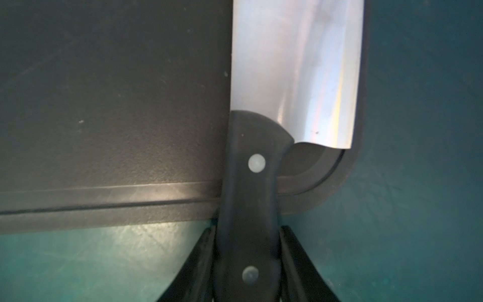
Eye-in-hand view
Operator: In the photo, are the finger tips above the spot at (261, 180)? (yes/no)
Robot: no
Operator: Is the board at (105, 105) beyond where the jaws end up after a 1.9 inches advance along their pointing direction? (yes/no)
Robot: no
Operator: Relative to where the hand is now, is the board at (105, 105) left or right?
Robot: left
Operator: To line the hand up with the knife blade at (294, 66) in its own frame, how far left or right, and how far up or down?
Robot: right: 2.6 centimetres; up: 8.3 centimetres
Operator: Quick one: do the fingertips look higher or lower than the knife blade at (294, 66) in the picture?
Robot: lower
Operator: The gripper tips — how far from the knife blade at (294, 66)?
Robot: 9.2 centimetres
